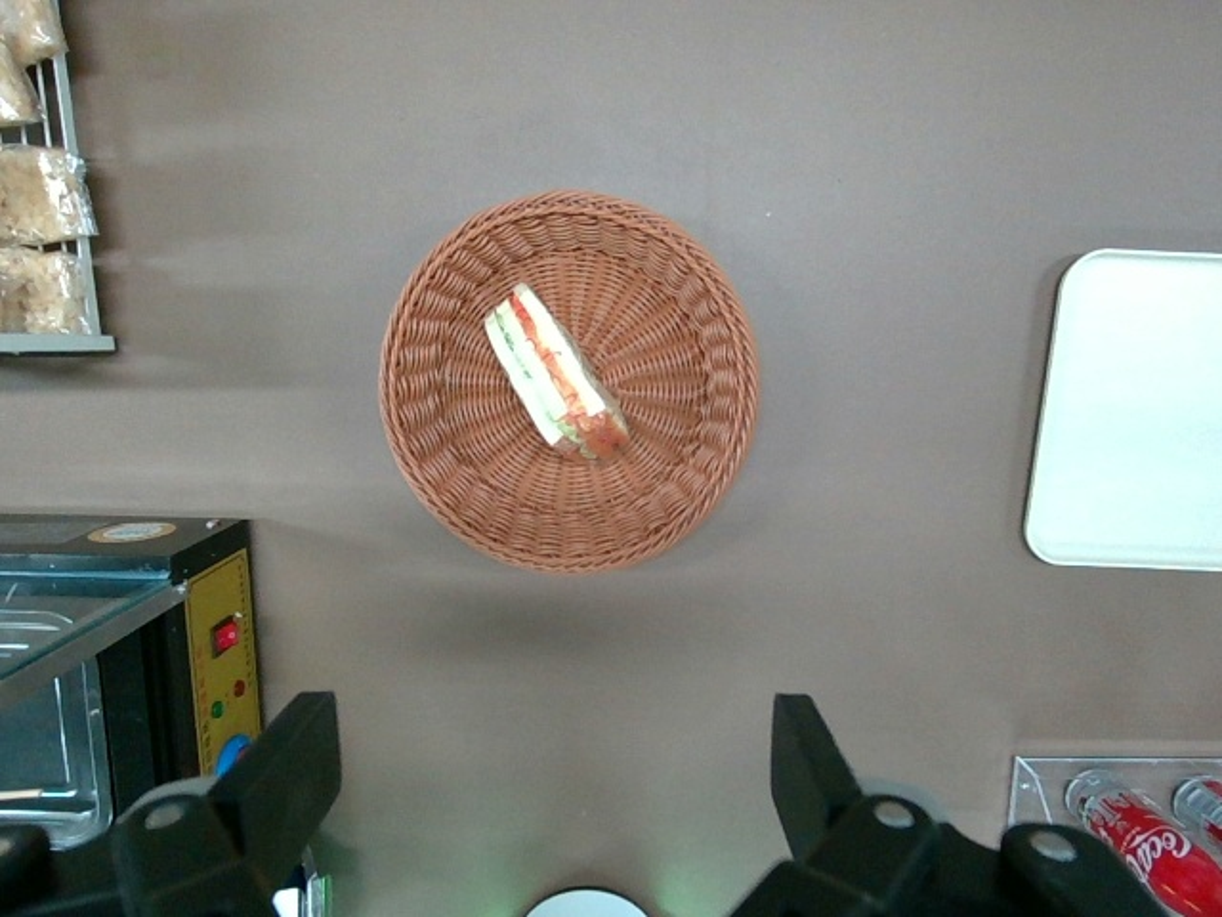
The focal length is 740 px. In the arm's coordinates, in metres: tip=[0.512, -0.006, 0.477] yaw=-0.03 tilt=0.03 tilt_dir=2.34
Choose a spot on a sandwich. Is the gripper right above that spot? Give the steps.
Sandwich: pixel (556, 373)
Where the gripper would land: (610, 448)
Offset right in the picture ≈ -0.035 m
Offset up in the picture ≈ 0.066 m
Picture right, in the arm's axes = (cos(yaw), sin(yaw)) = (cos(-0.03), sin(-0.03)) = (1.000, -0.030)
Picture up, in the arm's axes = (-sin(yaw), cos(yaw)) = (0.030, 1.000)
Move = offset right × picture right + offset up × picture up = -0.035 × (1.000, -0.030) + 0.066 × (0.030, 1.000) = (-0.033, 0.067) m
Goal = tip + move = (0.512, -0.006) + (-0.033, 0.067) = (0.479, 0.061) m
Distance to move = √((-0.033)² + 0.067²) = 0.075 m
Lined up (within 0.02 m)? 0.075 ≥ 0.02, so no
